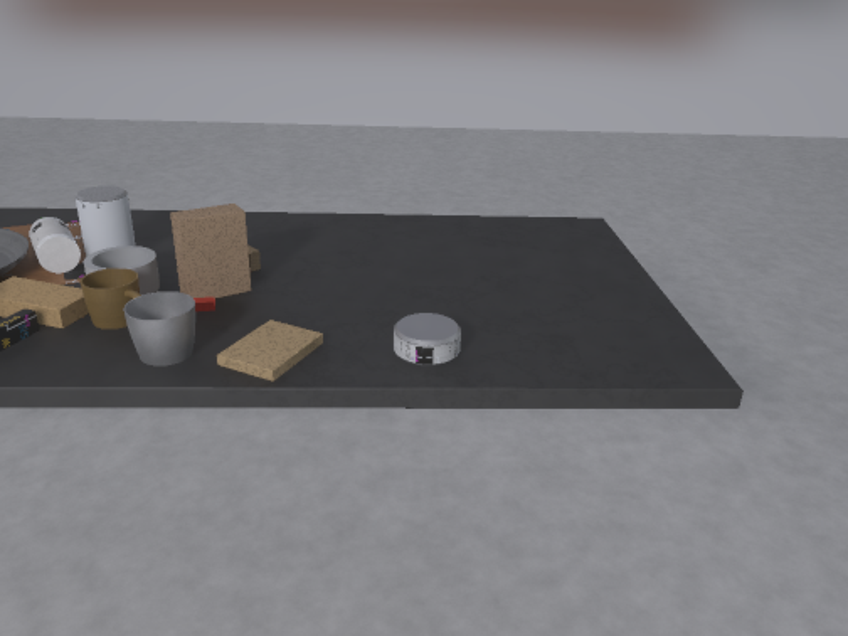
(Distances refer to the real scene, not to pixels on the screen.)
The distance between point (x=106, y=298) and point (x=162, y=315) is 8 cm.
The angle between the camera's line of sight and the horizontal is 26°.
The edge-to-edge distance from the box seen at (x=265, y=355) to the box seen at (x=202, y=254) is 13 cm.
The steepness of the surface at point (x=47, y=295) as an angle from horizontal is 0°.
